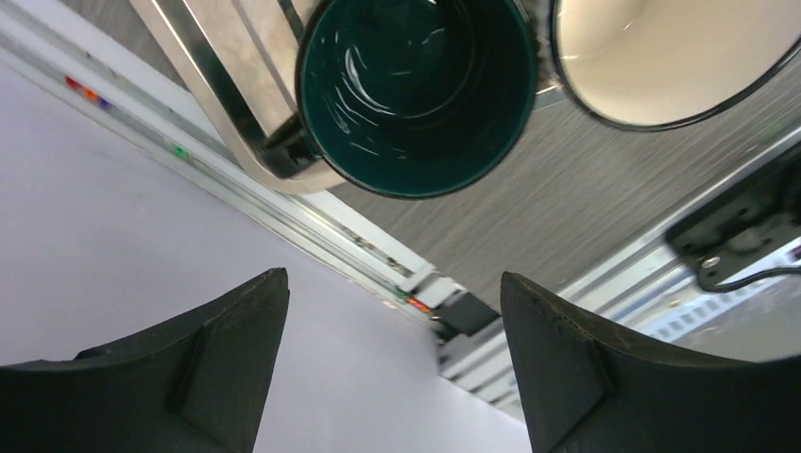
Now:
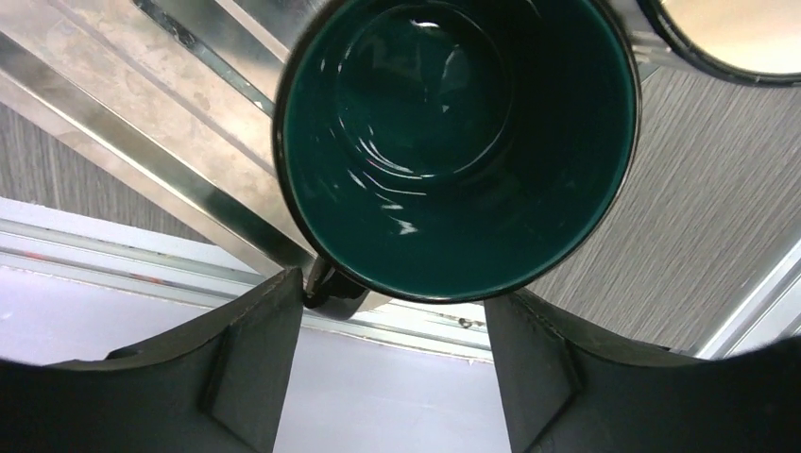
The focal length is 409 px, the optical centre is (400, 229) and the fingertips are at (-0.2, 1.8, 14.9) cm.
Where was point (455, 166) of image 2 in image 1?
[406, 113]
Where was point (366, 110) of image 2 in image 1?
[355, 36]
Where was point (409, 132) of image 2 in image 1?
[383, 69]
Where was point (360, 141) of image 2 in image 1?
[345, 56]
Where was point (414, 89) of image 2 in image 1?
[401, 37]
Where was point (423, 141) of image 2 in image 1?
[390, 81]
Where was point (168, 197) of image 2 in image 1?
[160, 25]
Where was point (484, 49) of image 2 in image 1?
[458, 37]
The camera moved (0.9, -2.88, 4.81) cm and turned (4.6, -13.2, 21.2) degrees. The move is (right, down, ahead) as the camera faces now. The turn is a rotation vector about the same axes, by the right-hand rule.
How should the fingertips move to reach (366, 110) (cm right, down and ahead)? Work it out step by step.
Match in image 1: (355, 36)
Lens distortion: too large to triangulate
Depth ≈ 16.0 cm
Right of the camera = (x - centre x) * depth / focal length = (366 - 400) * 16.0 / 409 = -1.3 cm
Down from the camera = (y - centre y) * depth / focal length = (110 - 229) * 16.0 / 409 = -4.7 cm
From the fingertips = (right, down, depth) - fingertips = (-1.3, -4.7, 16.0) - (-0.2, 1.8, 14.9) = (-1.1, -6.5, 1.1) cm
If I closed now, would that point be between the fingertips? no
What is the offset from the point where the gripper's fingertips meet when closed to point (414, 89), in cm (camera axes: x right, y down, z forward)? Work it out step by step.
Match in image 1: (401, 37)
Lens distortion: small, but there's too little parallax to triangulate reliably
Depth ≈ 15.9 cm
Right of the camera = (x - centre x) * depth / focal length = (414 - 400) * 15.9 / 409 = 0.5 cm
Down from the camera = (y - centre y) * depth / focal length = (89 - 229) * 15.9 / 409 = -5.4 cm
From the fingertips = (right, down, depth) - fingertips = (0.5, -5.4, 15.9) - (-0.2, 1.8, 14.9) = (0.7, -7.2, 1.0) cm
If I closed now, would that point be between the fingertips? no
